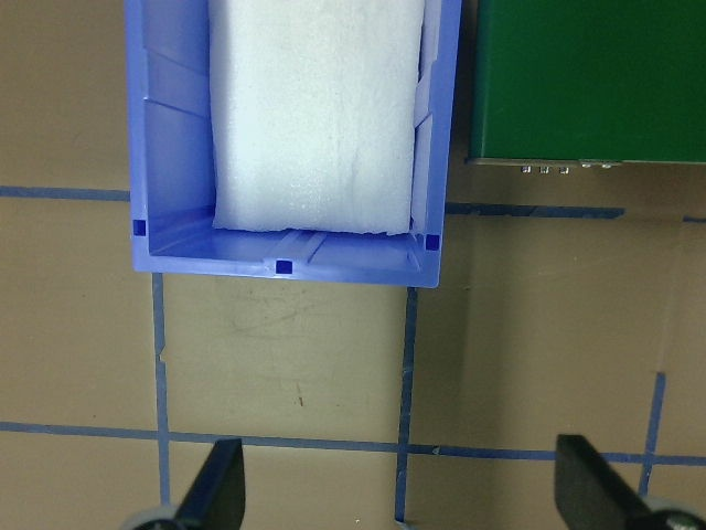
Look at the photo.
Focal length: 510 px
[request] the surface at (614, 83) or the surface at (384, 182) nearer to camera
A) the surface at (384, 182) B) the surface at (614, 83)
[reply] B)
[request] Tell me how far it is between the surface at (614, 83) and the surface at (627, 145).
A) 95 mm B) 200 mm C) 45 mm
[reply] C)
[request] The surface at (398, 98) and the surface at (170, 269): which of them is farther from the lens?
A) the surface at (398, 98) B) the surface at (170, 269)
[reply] A)
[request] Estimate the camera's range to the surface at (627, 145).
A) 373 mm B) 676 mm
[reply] A)
